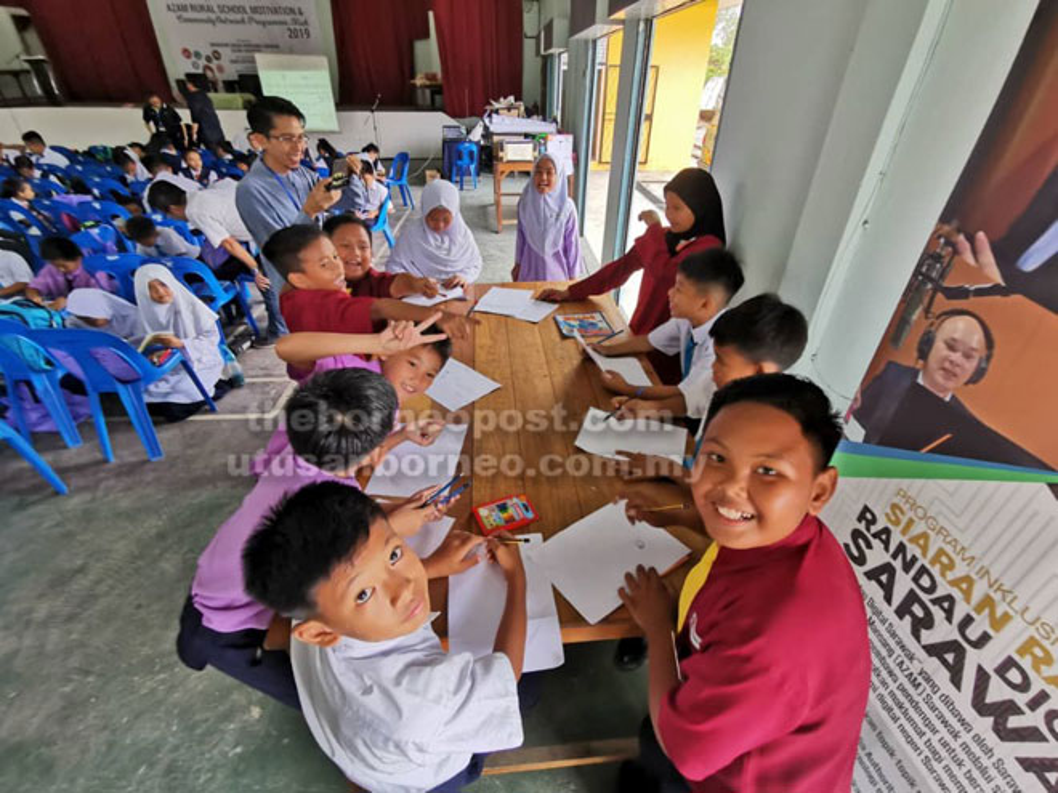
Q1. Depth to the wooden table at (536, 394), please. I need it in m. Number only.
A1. 1.77

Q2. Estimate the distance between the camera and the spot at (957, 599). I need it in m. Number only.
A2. 1.02

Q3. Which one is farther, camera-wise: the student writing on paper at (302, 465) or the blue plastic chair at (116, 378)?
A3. blue plastic chair

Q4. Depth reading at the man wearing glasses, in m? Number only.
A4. 2.72

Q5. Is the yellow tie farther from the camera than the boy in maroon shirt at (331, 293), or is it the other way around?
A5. boy in maroon shirt

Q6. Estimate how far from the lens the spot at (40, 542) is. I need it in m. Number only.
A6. 2.16

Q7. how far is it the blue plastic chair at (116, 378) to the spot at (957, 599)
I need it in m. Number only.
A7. 2.81

